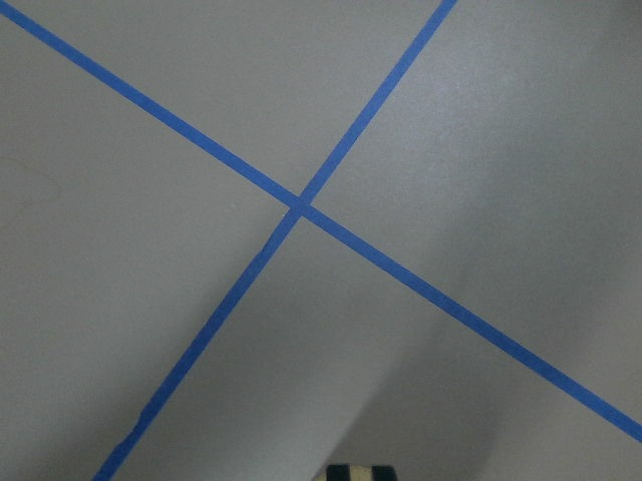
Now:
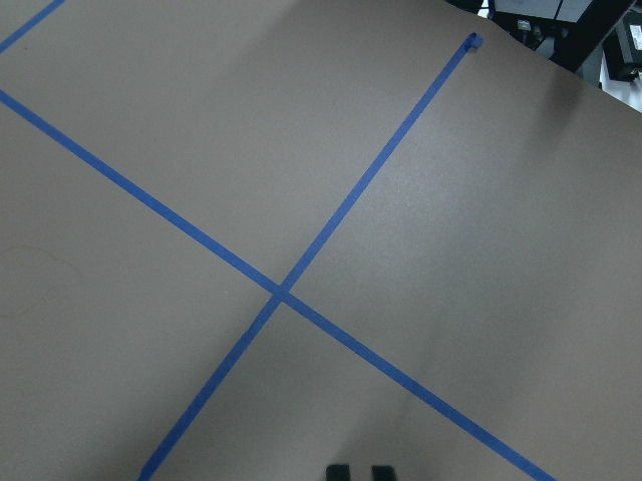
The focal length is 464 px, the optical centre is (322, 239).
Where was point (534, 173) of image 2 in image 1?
[625, 48]
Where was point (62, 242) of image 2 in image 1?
[36, 149]
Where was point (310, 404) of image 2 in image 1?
[338, 338]
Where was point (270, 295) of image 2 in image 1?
[287, 208]
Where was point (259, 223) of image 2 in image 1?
[271, 121]
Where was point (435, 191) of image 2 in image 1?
[496, 74]
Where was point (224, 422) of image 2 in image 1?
[235, 359]
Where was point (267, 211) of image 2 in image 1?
[281, 106]
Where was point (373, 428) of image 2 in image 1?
[416, 366]
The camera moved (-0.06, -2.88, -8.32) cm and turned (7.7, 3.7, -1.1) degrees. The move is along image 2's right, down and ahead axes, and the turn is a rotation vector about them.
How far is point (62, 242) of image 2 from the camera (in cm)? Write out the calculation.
In image 1: (36, 149)
Lens distortion: small
Corrected for the turn = (36, 149) rotated by (-7.7, -3.7, 1.1) degrees = (0, 204)
Shift in x = 0 - 62 = -62 px
Pixels from centre = 0 - 322 = -322 px
Depth = (focal length * move right - pixels from centre * move ahead) / shift = (464 * (-0.06) - (-322) * (-8.32)) / (-62) = (-27.84 - 2679.04) / (-62) = -2706.88 / (-62) = 43.7 cm
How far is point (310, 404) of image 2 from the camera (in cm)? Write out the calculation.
In image 1: (338, 338)
Lens distortion: small
Corrected for the turn = (338, 338) rotated by (-7.7, -3.7, 1.1) degrees = (305, 406)
Shift in x = 305 - 310 = -5 px, too small to triangulate
Depth by eye ≈ 39.7 cm
